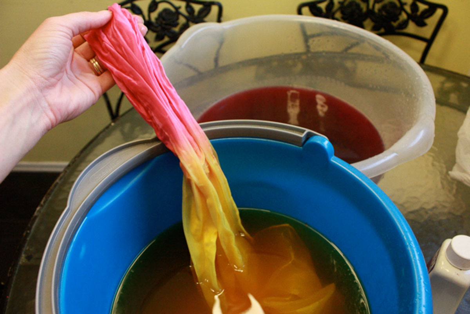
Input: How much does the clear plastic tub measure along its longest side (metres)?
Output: I make the clear plastic tub about 0.330 meters.
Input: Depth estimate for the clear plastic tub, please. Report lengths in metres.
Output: It's roughly 0.600 meters from the lens.
